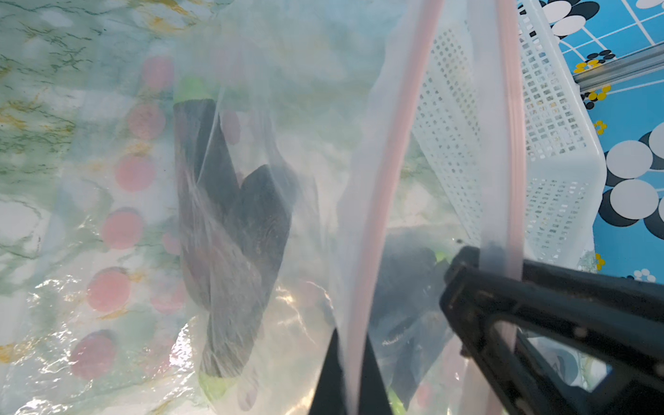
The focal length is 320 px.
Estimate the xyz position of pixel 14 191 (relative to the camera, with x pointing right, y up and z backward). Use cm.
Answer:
(-21.8, 1.2, -22.7)

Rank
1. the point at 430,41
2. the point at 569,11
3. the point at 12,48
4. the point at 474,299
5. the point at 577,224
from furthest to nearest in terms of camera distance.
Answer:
the point at 569,11 → the point at 577,224 → the point at 12,48 → the point at 474,299 → the point at 430,41

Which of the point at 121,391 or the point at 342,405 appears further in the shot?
the point at 121,391

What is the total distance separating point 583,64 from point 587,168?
0.385m

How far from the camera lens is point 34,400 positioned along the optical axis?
23.3cm

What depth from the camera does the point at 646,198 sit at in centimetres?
63.2

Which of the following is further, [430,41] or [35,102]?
[35,102]

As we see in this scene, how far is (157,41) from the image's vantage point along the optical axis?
270 millimetres

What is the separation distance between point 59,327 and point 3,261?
55 millimetres

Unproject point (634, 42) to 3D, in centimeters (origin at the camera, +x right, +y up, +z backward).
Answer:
(62.9, 32.0, -59.8)

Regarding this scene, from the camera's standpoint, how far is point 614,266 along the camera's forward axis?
2.210ft

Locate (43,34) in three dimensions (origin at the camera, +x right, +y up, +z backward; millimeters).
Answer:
(-218, 123, -234)

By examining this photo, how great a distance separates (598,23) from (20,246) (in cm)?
86.9

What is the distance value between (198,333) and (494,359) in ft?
0.778

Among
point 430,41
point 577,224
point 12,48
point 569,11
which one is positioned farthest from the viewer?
point 569,11

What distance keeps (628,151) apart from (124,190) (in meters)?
0.913

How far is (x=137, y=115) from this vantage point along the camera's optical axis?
26.2 cm

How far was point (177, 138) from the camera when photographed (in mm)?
274

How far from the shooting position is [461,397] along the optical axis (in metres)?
0.105

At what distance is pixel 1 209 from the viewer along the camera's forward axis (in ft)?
0.735

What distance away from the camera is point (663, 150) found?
610 mm

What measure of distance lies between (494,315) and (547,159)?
0.529 m
